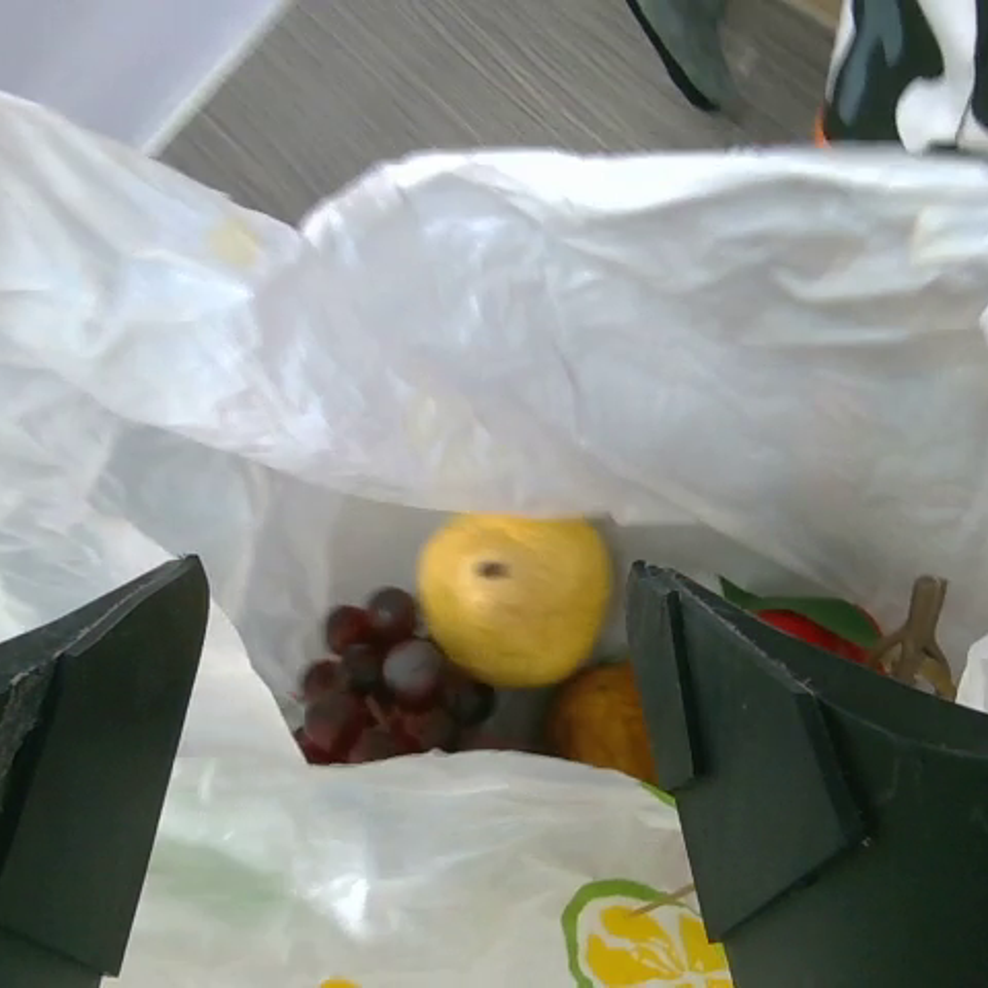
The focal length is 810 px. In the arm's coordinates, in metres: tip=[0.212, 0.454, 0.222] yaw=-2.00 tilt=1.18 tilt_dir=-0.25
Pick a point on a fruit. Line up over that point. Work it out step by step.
Fruit: pixel (513, 587)
Going straight down, the gripper lands at: (602, 652)
Gap right in the image ≈ -0.018 m
Gap up in the image ≈ 0.018 m
Image right, in the arm's axes = (cos(yaw), sin(yaw)) = (cos(-2.00), sin(-2.00)) = (-0.416, -0.909)
Image up, in the arm's axes = (-sin(yaw), cos(yaw)) = (0.909, -0.416)
Move = gap right × image right + gap up × image up = -0.018 × (-0.416, -0.909) + 0.018 × (0.909, -0.416) = (0.024, 0.009) m
Target = tip + move = (0.212, 0.454) + (0.024, 0.009) = (0.236, 0.463) m
Length of the move = √(0.024² + 0.009²) = 0.026 m
Lined up already (within 0.02 m)? 0.026 ≥ 0.02, so no
